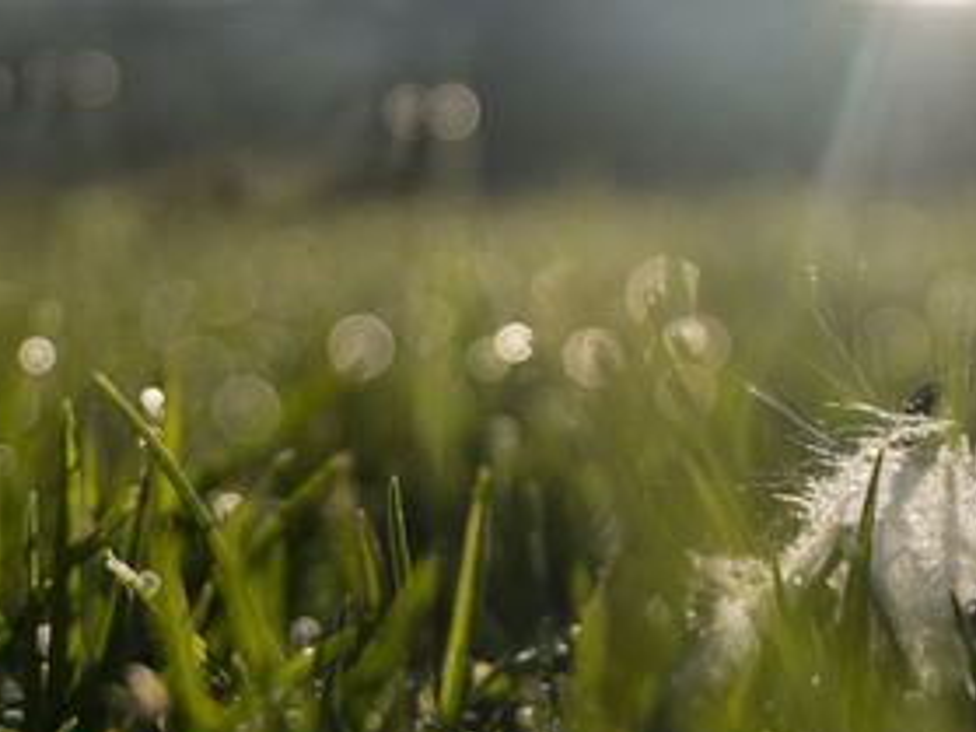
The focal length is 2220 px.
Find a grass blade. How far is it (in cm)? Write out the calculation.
Pixel: (463, 607)
Opposite edges: (449, 723), (484, 467)
Span in the image = sqrt((484 - 449)**2 + (723 - 467)**2) = 258 px
Actual span ~ 2.6 cm
Distance from the camera = focal length * actual span / span in the image = 2220 * 2.6 / 258 = 22.4 cm
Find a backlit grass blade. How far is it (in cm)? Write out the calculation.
Pixel: (64, 558)
Opposite edges: (54, 705), (68, 401)
Span in the image = sqrt((68 - 54)**2 + (705 - 401)**2) = 304 px
Actual span ~ 3.1 cm
Distance from the camera = focal length * actual span / span in the image = 2220 * 3.1 / 304 = 22.6 cm
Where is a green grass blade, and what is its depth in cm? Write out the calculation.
Pixel: (218, 544)
Opposite edges: (99, 373), (274, 667)
Span in the image = sqrt((274 - 99)**2 + (667 - 373)**2) = 342 px
Actual span ~ 3.3 cm
Distance from the camera = focal length * actual span / span in the image = 2220 * 3.3 / 342 = 21.4 cm
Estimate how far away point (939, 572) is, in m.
0.235
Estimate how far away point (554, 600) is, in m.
0.280
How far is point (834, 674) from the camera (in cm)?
22.0
